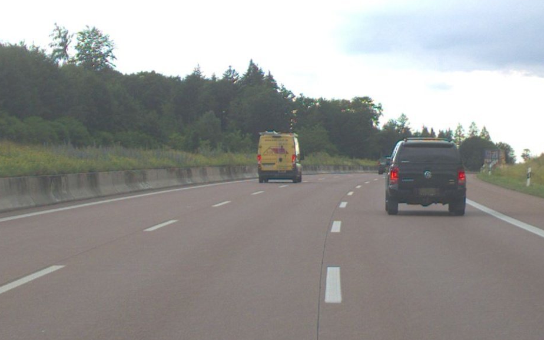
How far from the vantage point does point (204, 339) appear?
15821mm

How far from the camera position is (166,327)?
16898 millimetres

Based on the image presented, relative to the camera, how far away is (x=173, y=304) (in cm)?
1940

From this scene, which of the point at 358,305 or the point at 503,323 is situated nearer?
the point at 503,323

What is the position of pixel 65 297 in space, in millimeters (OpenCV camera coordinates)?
(-2054, 1257, 20084)

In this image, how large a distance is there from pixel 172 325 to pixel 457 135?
100 feet

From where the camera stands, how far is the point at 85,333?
16286 millimetres

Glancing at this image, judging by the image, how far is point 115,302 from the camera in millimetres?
19418

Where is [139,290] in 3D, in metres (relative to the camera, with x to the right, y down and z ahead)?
(-1.40, 1.26, 21.29)

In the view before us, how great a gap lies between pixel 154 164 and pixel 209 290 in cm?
5807

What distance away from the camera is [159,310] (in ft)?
61.3

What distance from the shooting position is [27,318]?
1756 centimetres

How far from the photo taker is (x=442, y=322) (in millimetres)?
17718

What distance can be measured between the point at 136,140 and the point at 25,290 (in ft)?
187

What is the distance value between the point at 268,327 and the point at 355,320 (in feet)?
3.44

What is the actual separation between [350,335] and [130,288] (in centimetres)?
551

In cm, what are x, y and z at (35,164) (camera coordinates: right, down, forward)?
(-623, -15, 5325)

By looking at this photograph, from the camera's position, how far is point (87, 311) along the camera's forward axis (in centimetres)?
1852

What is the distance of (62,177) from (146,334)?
40471 mm
